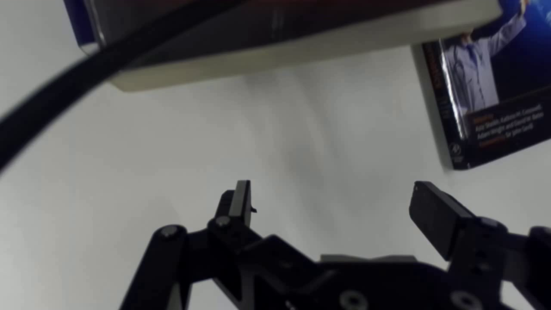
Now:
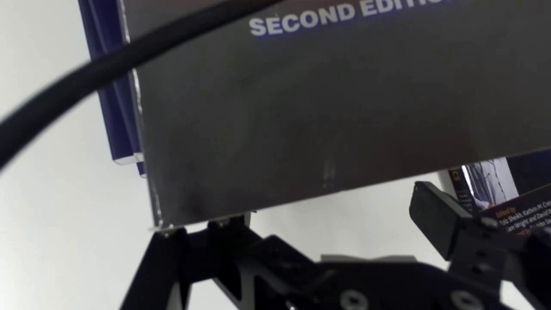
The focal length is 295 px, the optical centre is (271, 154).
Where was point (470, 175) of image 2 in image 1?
[451, 80]
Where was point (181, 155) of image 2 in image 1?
[132, 12]
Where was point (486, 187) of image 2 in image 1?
[466, 93]
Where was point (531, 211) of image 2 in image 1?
[509, 118]
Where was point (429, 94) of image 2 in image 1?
out of view
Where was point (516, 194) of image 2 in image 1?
[496, 101]
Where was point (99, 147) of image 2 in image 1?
[68, 44]
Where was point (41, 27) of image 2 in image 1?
out of view
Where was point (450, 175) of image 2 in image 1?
[432, 82]
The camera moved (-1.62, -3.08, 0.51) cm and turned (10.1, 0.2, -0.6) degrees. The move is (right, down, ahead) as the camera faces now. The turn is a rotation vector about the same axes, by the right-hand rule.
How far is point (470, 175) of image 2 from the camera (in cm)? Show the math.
In image 1: (451, 80)
Lens distortion: small
Corrected for the turn = (451, 80) rotated by (-10.1, -0.2, 0.6) degrees = (445, 135)
Disparity in y = 135 − 175 = -40 px
Pixels from centre = 135 − 154 = -19 px
Depth = (focal length × move down − pixels from centre × move ahead) / disparity = (295 × (-3.08) − (-19) × 0.51) / (-40) = (-908.6 − (-9.69)) / (-40) = -898.91 / (-40) = 22.5 cm
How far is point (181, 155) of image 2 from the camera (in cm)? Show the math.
In image 1: (132, 12)
Lens distortion: small
Corrected for the turn = (132, 12) rotated by (-10.1, -0.2, 0.6) degrees = (141, 70)
Disparity in y = 70 − 155 = -85 px
Pixels from centre = 70 − 154 = -84 px
Depth = (focal length × move down − pixels from centre × move ahead) / disparity = (295 × (-3.08) − (-84) × 0.51) / (-85) = (-908.6 − (-42.84)) / (-85) = -865.76 / (-85) = 10.2 cm
